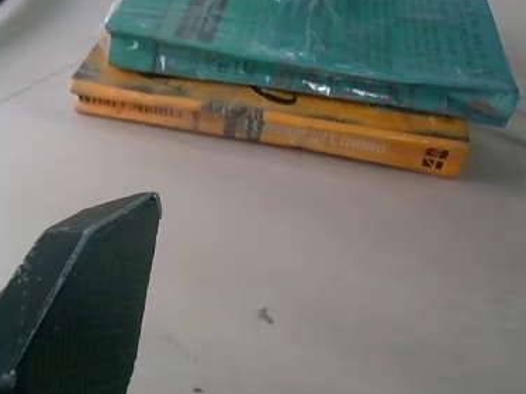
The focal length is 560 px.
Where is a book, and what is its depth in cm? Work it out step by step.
Position in the image: (422, 142)
Edge pixels: (77, 71), (469, 150)
Size in the image = sqrt((469 - 77)^2 + (150 - 71)^2) = 400 px
Actual size ≈ 20.7 cm
Depth = focal length * actual size / size in the image = 560 * 20.7 / 400 = 29.0 cm
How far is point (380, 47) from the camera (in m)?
0.304
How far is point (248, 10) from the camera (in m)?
0.317
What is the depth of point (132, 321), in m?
0.084
